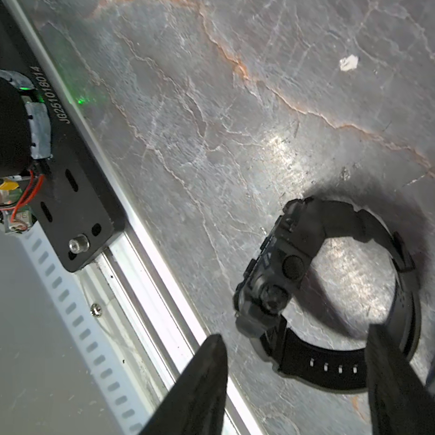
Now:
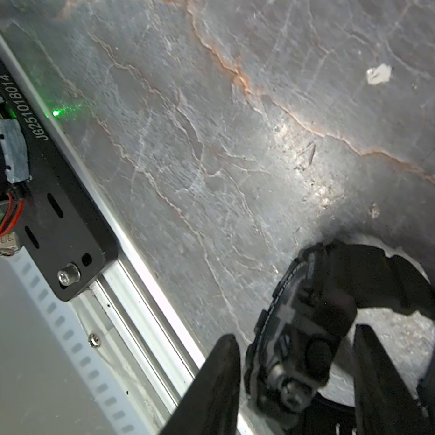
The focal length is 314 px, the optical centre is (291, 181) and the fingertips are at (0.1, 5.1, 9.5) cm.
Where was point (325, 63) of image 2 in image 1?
[308, 54]
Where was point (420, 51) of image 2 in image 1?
[379, 45]
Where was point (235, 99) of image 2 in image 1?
[235, 85]
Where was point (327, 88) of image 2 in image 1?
[309, 75]
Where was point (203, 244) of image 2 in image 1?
[202, 212]
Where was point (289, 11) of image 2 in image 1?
[280, 14]
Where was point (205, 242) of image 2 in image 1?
[204, 210]
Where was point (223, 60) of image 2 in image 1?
[227, 53]
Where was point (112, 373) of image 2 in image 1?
[110, 343]
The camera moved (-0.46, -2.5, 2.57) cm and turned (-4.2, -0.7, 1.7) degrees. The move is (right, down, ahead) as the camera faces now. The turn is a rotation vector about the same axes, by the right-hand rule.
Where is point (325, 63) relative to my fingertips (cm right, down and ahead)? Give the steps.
Same point in image 1: (308, 54)
Lens distortion: small, but non-square pixels can throw off triangulation
Depth by eye ≈ 11.4 cm
Right of the camera ≈ 1.2 cm
Down from the camera ≈ -4.0 cm
Offset = (right, down, depth) − fingertips = (1.2, -4.0, 11.4) − (0.1, 5.1, 9.5) = (1.1, -9.1, 1.9) cm
Between the fingers? no
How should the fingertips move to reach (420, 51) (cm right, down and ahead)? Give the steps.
Same point in image 1: (379, 45)
Lens distortion: small, but non-square pixels can throw off triangulation
Depth by eye ≈ 10.1 cm
Right of the camera ≈ 4.2 cm
Down from the camera ≈ -3.9 cm
Offset = (right, down, depth) − fingertips = (4.2, -3.9, 10.1) − (0.1, 5.1, 9.5) = (4.1, -9.0, 0.6) cm
Between the fingers? no
